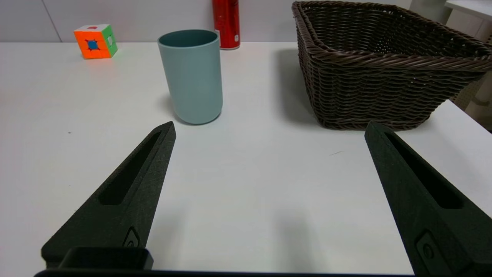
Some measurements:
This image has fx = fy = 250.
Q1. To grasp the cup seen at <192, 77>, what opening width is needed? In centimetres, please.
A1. 6.6 cm

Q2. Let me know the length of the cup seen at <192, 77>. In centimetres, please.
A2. 12.0 cm

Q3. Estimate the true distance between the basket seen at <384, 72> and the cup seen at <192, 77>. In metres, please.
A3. 0.206 m

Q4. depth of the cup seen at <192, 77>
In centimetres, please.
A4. 28.7 cm

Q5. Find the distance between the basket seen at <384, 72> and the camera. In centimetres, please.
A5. 25.3 cm

